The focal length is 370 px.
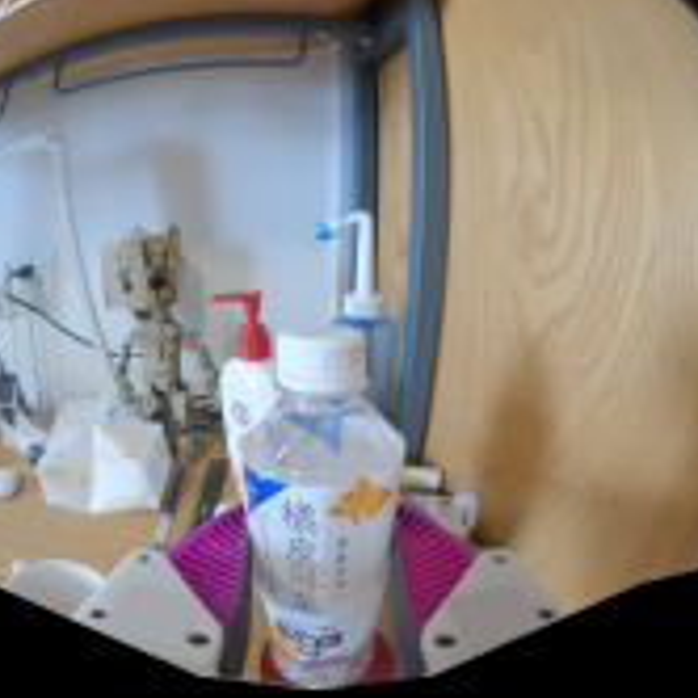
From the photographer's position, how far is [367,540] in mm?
98

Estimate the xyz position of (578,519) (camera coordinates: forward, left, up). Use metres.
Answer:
(0.179, -0.149, -0.106)

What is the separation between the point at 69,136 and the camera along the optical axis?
32.0 centimetres

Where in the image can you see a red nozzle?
[250,338]

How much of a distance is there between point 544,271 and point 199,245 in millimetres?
400

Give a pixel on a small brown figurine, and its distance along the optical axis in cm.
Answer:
(149,317), 31.2 cm

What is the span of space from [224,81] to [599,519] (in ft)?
1.949

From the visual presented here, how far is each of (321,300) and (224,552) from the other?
0.436 meters

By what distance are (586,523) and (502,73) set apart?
31.3 cm

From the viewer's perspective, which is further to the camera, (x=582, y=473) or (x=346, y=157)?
(x=346, y=157)

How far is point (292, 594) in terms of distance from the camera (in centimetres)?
10.2

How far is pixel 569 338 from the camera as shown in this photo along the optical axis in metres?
0.195

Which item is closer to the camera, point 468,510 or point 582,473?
point 582,473

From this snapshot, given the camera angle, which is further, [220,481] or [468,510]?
[220,481]

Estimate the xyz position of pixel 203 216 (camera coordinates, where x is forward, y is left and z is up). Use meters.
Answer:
(0.426, 0.184, 0.173)

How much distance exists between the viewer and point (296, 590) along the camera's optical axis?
0.101m

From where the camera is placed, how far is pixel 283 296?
49.2 centimetres

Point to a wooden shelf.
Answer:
(161, 6)

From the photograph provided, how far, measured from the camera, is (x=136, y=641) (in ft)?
0.159

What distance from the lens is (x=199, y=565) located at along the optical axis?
8.6 cm
